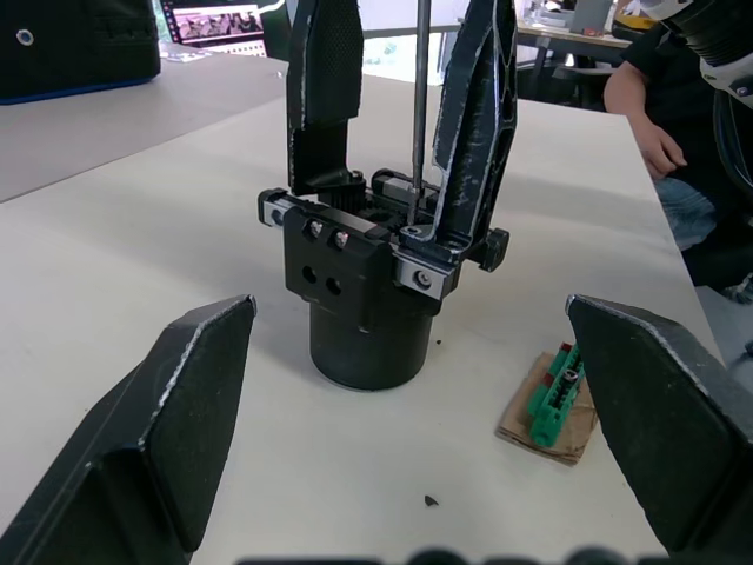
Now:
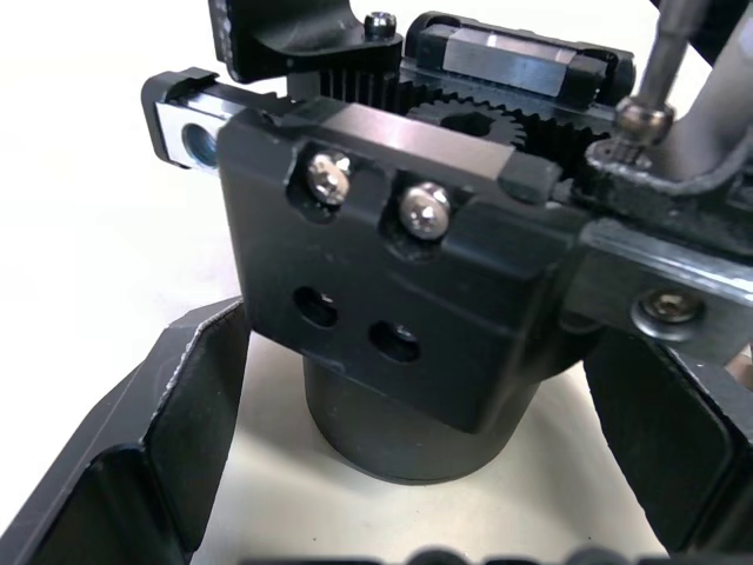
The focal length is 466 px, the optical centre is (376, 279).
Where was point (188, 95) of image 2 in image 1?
[275, 199]
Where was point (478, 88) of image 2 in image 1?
[395, 203]
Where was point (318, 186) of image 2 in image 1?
[312, 231]
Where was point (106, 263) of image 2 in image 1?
[215, 278]
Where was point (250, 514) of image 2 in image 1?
[273, 392]
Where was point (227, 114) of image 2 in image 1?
[288, 207]
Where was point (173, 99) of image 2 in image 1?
[270, 200]
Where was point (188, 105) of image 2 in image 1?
[275, 202]
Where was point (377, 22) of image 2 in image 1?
[354, 175]
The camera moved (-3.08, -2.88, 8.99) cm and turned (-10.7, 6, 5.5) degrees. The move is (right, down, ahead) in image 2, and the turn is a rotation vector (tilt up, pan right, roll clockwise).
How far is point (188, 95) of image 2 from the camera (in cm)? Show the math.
Match in image 1: (275, 199)
Lens distortion: small
Corrected for the turn = (275, 199) rotated by (10.7, -6, -5.5) degrees = (204, 115)
Parallax in y = 115 − 95 = 20 px
Pixels from centre = 115 − 279 = -164 px
Depth = (focal length × move down − pixels from centre × move ahead) / parallax = (466 × (-2.88) − (-164) × 8.99) / 20 = (-1342.08 − (-1474.36)) / 20 = 132.28 / 20 = 6.6 cm
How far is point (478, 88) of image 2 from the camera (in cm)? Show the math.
Match in image 1: (395, 203)
Lens distortion: small
Corrected for the turn = (395, 203) rotated by (10.7, -6, -5.5) degrees = (334, 110)
Parallax in x = 334 − 478 = -144 px
Pixels from centre = 334 − 376 = -42 px
Depth = (focal length × move right − pixels from centre × move ahead) / parallax = (466 × (-3.08) − (-42) × 8.99) / (-144) = (-1435.28 − (-377.58)) / (-144) = -1057.7 / (-144) = 7.3 cm
